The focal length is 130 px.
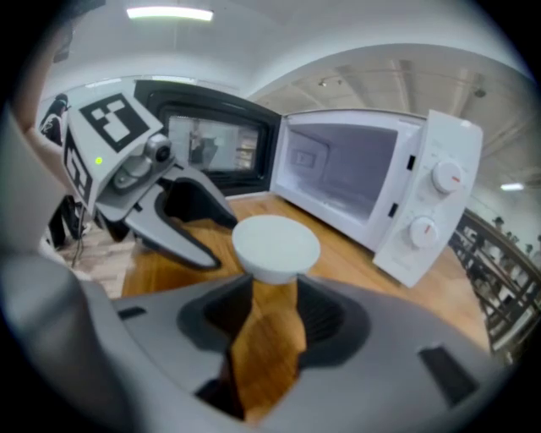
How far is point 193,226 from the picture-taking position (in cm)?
20.6

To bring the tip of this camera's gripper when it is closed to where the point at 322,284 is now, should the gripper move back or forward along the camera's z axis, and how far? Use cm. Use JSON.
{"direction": "back", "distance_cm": 2.0}

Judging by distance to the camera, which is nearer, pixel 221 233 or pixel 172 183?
pixel 172 183

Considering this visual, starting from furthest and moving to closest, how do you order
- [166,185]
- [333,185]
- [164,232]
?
[333,185] > [166,185] > [164,232]

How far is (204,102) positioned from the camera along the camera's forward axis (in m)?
0.182

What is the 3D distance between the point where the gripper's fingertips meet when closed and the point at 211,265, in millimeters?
51

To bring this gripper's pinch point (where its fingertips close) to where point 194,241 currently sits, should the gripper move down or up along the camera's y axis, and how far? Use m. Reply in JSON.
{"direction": "up", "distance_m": 0.027}

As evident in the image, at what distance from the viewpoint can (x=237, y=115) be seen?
0.241 meters

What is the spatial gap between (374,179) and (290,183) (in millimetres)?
300

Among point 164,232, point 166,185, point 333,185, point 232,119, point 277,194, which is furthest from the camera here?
point 333,185

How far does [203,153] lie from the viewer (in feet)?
0.773

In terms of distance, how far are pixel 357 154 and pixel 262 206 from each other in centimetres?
40.0

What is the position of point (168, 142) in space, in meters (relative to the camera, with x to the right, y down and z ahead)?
(-0.104, -0.071, 0.096)

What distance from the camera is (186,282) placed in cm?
11.8

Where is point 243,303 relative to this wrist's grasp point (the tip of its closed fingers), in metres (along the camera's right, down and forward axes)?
(-0.019, 0.025, -0.010)

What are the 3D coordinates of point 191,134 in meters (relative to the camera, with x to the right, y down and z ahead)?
(-0.160, -0.154, 0.200)

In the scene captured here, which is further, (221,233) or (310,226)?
(310,226)

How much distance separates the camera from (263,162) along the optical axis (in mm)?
353

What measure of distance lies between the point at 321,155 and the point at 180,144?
1.583ft

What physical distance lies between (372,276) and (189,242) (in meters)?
0.247

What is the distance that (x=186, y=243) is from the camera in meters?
0.100

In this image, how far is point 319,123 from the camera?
0.241 m

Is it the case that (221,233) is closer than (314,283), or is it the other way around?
(314,283)

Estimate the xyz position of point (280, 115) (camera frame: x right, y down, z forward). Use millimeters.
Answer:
(19, -273, 303)

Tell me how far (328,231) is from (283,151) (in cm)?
25.5

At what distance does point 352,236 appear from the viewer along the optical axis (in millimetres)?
225

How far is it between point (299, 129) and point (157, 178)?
368 millimetres
